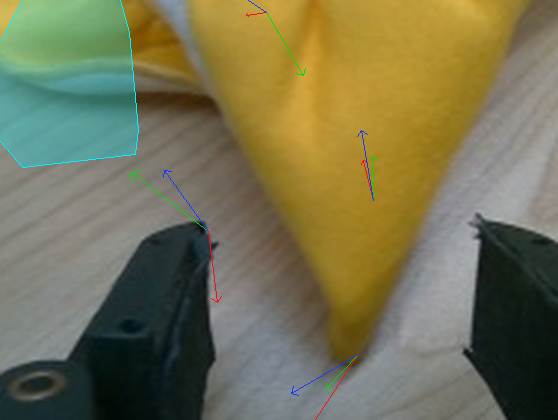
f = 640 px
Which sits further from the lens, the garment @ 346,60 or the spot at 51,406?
The more distant is the garment @ 346,60.
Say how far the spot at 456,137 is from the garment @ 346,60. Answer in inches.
It comes to 1 in.
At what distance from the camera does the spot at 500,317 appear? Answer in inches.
Its depth is about 3 in.
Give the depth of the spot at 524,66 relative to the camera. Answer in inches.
Somewhere near 6 in.
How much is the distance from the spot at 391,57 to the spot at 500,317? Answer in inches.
Just about 2 in.
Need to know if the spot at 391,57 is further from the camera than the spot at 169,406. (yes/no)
Yes.
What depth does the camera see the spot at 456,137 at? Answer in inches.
Estimated at 4 in.
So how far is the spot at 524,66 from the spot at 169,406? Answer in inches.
Best guess: 5 in.
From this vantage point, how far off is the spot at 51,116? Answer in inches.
6 in.
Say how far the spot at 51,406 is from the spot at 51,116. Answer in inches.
Somewhere around 4 in.
